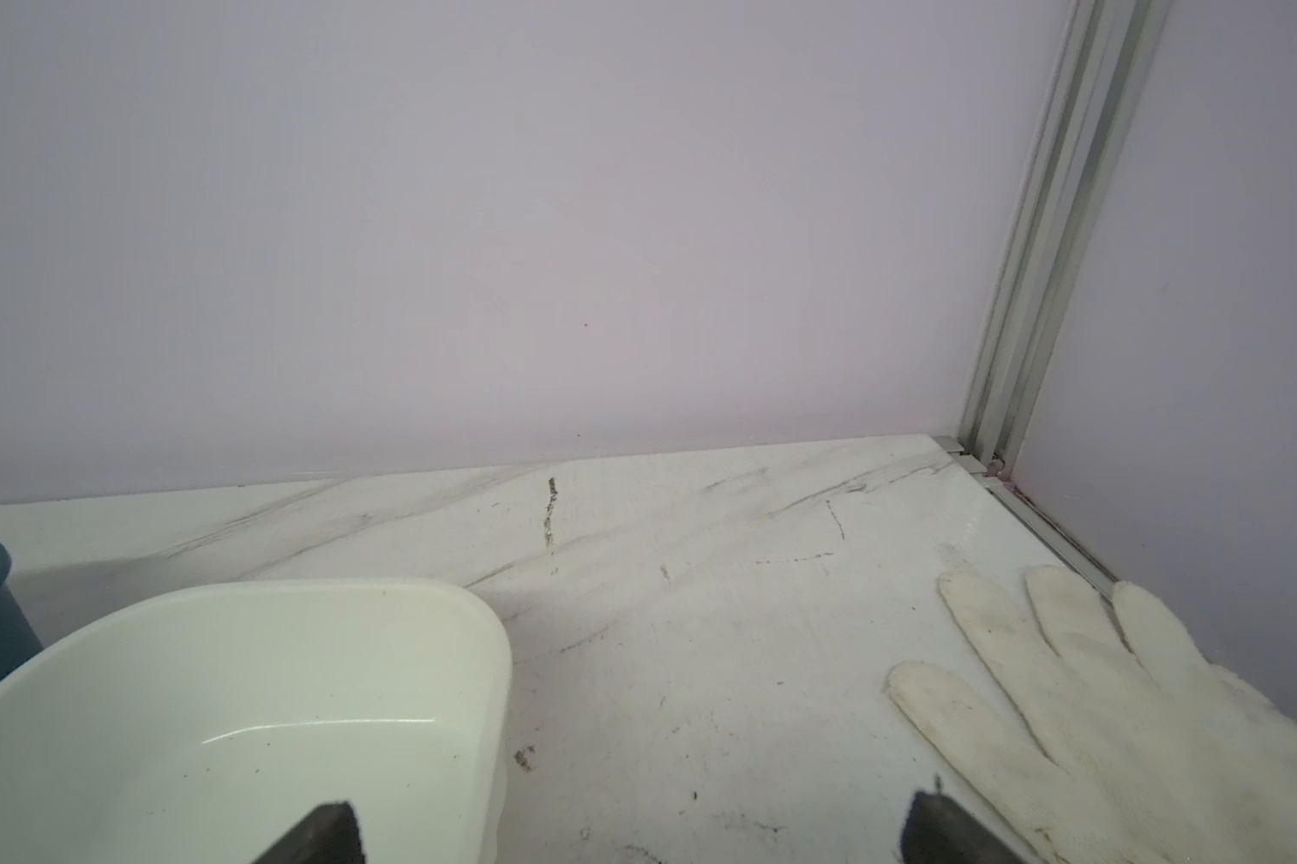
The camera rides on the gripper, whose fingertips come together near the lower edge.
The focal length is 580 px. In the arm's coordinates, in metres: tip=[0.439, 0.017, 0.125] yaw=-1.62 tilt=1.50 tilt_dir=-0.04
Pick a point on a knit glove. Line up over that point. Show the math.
Knit glove: pixel (1149, 758)
Where the gripper would land: below the picture
Error right in the picture ≈ 0.191 m
Error up in the picture ≈ 0.081 m
Picture right, in the arm's axes = (cos(yaw), sin(yaw)) = (cos(-1.62), sin(-1.62)) = (-0.049, -0.999)
Picture up, in the arm's axes = (-sin(yaw), cos(yaw)) = (0.999, -0.049)
Move = error right × picture right + error up × picture up = 0.191 × (-0.049, -0.999) + 0.081 × (0.999, -0.049) = (0.072, -0.195) m
Target = tip + move = (0.439, 0.017) + (0.072, -0.195) = (0.511, -0.178) m
Length of the move = √(0.072² + (-0.195)²) = 0.208 m
Lined up before the move (within 0.02 m)? 0.208 ≥ 0.02, so no
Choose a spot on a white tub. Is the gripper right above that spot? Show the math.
White tub: pixel (489, 641)
Where the gripper would land: below the picture
Error right in the picture ≈ -0.045 m
Error up in the picture ≈ 0.087 m
Picture right, in the arm's axes = (cos(yaw), sin(yaw)) = (cos(-1.62), sin(-1.62)) = (-0.049, -0.999)
Picture up, in the arm's axes = (-sin(yaw), cos(yaw)) = (0.999, -0.049)
Move = error right × picture right + error up × picture up = -0.045 × (-0.049, -0.999) + 0.087 × (0.999, -0.049) = (0.089, 0.041) m
Target = tip + move = (0.439, 0.017) + (0.089, 0.041) = (0.528, 0.058) m
Length of the move = √(0.089² + 0.041²) = 0.098 m
Lined up (within 0.02 m)? 0.098 ≥ 0.02, so no
